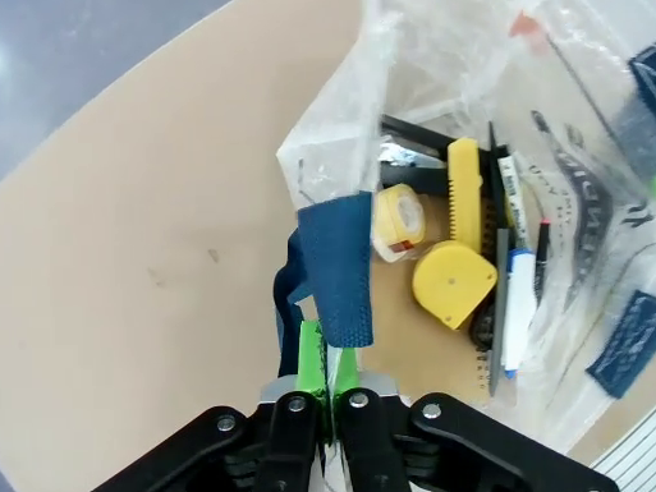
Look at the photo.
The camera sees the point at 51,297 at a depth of 39.3cm.
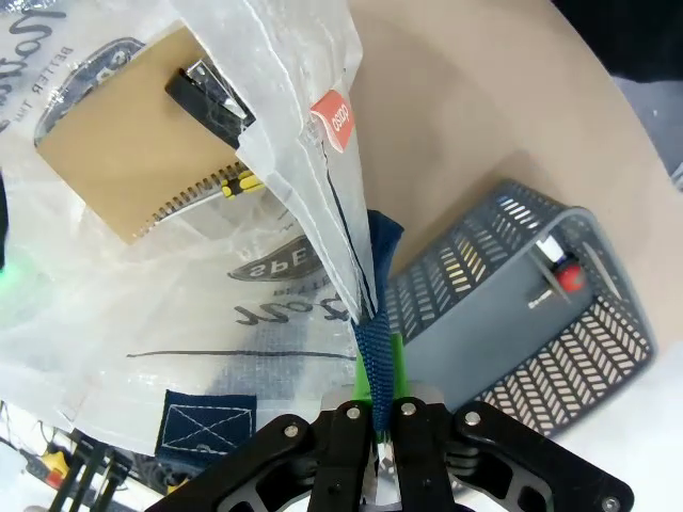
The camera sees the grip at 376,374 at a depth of 10.7cm.
